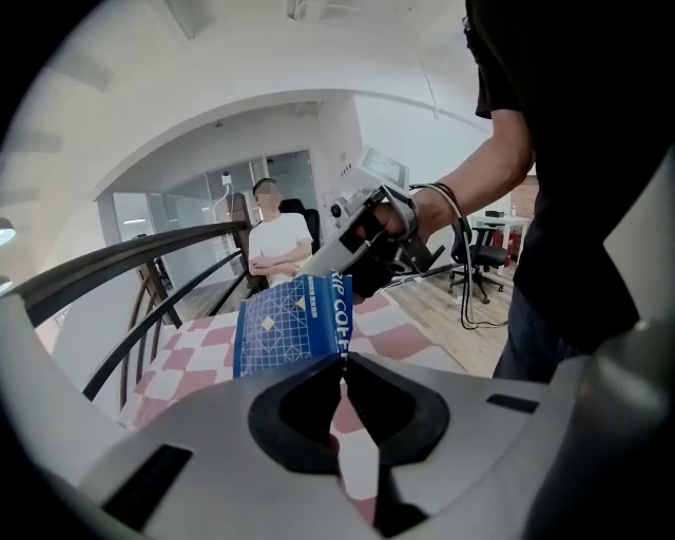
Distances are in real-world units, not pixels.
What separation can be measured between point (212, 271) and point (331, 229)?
195.3 centimetres

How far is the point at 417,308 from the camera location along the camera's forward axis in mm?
1412

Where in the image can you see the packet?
(284, 326)

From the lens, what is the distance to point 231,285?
3.101 feet

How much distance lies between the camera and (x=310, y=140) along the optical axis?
253.0 centimetres

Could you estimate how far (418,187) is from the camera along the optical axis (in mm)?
197

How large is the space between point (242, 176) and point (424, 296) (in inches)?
152.59

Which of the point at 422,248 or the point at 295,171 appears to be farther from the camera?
the point at 295,171

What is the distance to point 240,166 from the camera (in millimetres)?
2614

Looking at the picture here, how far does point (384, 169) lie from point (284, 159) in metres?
3.67

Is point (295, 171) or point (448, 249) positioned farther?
point (295, 171)

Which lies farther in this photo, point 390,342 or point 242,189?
point 242,189

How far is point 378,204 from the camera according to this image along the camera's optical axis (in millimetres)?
153

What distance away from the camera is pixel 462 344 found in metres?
0.93

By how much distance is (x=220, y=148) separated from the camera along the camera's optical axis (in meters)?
2.20

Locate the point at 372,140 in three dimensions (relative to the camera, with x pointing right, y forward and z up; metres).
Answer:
(0.322, 1.296, 1.298)

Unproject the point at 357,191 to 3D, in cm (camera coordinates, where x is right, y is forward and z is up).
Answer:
(1.9, 16.8, 9.1)

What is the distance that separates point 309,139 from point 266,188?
8.263 feet
